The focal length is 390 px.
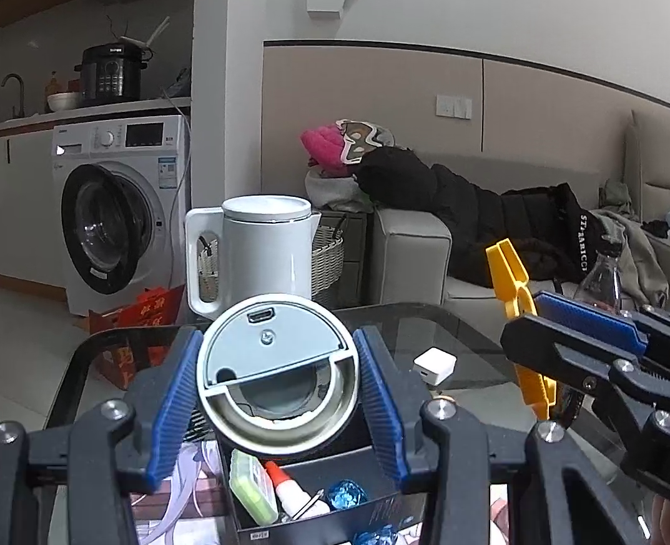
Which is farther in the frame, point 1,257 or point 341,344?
point 1,257

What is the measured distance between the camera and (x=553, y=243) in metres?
1.19

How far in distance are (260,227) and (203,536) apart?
378 mm

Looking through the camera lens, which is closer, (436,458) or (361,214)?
(436,458)

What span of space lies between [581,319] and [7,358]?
1601 mm

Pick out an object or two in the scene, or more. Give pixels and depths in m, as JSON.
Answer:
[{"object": "glue bottle", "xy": [295, 492], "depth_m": 0.303}, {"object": "blue foil ball", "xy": [345, 494], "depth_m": 0.315}, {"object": "green case", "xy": [251, 484], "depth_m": 0.255}, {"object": "white charger cube", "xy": [435, 364], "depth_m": 0.525}, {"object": "open black box", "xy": [313, 526], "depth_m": 0.234}]

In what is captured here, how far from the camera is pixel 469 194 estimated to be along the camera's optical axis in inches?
52.10

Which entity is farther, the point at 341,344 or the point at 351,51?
the point at 351,51

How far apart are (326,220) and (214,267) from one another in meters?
0.46

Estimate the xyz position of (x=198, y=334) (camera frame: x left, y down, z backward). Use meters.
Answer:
(0.041, 0.020, -0.111)

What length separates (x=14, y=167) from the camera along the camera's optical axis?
1279mm

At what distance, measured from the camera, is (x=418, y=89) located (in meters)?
1.57

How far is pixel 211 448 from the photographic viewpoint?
0.37 meters

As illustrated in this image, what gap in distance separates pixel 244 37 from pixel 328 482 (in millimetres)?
1457

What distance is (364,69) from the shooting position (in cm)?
156.0

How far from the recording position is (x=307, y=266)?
1.881 feet

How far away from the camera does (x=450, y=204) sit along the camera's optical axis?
47.08 inches

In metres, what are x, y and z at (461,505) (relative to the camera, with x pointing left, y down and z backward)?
(-0.024, 0.042, -0.058)
